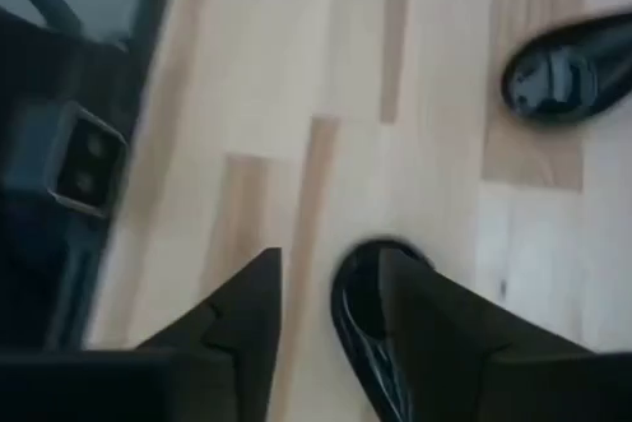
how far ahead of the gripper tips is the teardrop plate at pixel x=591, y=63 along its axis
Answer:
approximately 11.2 cm
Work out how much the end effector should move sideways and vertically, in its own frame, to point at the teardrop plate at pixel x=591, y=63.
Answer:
13.3 cm right, 4.5 cm up
